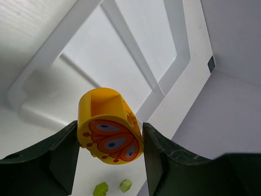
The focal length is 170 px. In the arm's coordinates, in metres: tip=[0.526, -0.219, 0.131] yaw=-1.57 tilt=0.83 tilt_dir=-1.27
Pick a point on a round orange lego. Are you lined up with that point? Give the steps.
Round orange lego: at (109, 132)
Going straight down, the gripper lands at: (111, 125)
Offset right in the picture ≈ -0.016 m
Offset up in the picture ≈ 0.015 m (measured parallel to the ground, though from here the point appears below the landing spot)
Picture right, in the arm's axes = (cos(yaw), sin(yaw)) = (cos(-1.57), sin(-1.57)) = (0.001, -1.000)
Picture up, in the arm's axes = (-sin(yaw), cos(yaw)) = (1.000, 0.001)
Move = offset right × picture right + offset up × picture up = -0.016 × (0.001, -1.000) + 0.015 × (1.000, 0.001) = (0.015, 0.016) m
Target = tip + move = (0.526, -0.219) + (0.015, 0.016) = (0.541, -0.203) m
Distance to move = √(0.015² + 0.016²) = 0.022 m
Lined up (within 0.02 m)? 0.022 ≥ 0.02, so no
